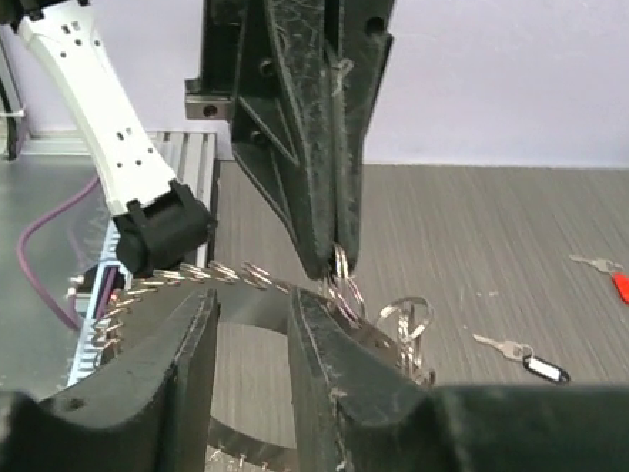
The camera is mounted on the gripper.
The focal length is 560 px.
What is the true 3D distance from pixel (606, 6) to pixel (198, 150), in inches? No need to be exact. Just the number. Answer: 23
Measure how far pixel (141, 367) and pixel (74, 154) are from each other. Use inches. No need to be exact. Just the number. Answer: 31
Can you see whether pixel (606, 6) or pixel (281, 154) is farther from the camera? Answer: pixel (606, 6)
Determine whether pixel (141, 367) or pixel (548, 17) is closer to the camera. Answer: pixel (141, 367)
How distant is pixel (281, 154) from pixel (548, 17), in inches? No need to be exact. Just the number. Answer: 28
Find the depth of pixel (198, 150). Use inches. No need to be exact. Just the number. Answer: 32
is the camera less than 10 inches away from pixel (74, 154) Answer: No
